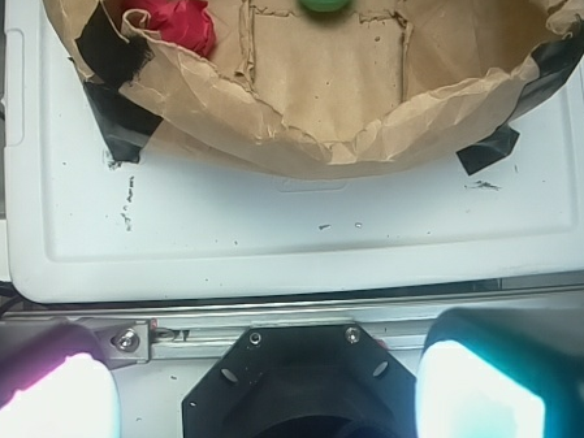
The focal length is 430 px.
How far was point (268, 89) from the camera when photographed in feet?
0.925

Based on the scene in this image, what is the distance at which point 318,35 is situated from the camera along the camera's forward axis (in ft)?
0.939

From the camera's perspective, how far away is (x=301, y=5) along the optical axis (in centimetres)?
28.6

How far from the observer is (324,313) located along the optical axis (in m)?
0.295

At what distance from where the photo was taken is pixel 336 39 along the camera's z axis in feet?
0.942

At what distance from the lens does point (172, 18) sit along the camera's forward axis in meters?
0.246

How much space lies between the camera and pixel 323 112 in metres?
0.285

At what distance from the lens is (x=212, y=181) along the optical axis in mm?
289
